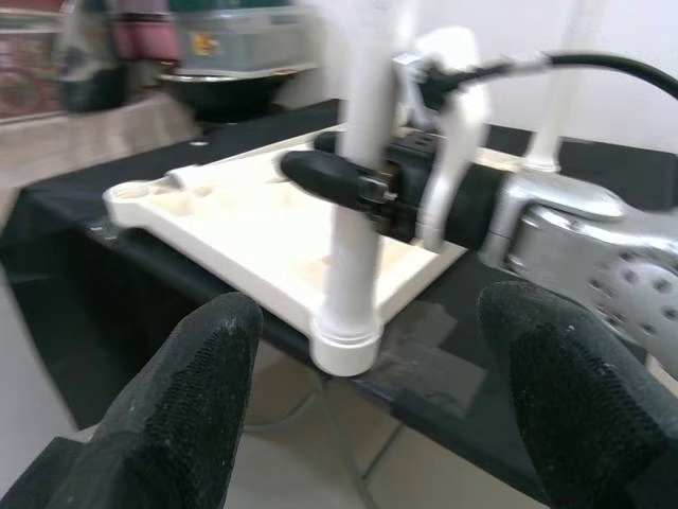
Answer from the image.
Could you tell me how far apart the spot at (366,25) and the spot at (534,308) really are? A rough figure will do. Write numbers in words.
eighteen centimetres

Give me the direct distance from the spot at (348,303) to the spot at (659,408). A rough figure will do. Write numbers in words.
twenty-six centimetres

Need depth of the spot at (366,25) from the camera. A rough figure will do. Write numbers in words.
twenty-one centimetres

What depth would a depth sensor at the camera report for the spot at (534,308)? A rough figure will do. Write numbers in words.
eight centimetres

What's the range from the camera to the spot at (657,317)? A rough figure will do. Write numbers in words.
eighteen centimetres

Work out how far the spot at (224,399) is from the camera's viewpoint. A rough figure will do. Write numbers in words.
seven centimetres

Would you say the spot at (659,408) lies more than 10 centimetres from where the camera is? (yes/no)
no

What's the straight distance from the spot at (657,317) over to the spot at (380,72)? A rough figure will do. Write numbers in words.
seventeen centimetres

